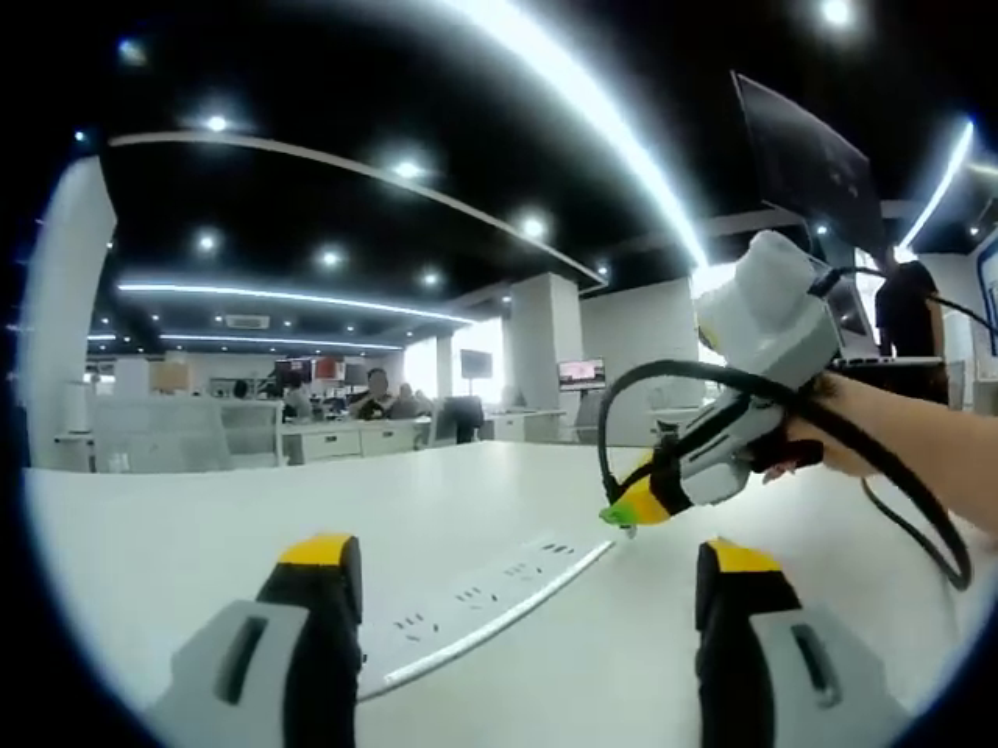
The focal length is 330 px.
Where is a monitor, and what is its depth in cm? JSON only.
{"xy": [577, 374], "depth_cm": 403.0}
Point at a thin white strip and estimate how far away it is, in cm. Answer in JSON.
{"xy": [399, 183], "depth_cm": 216.4}
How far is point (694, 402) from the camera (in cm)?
211.3
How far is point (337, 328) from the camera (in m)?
5.67
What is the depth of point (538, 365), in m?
4.38
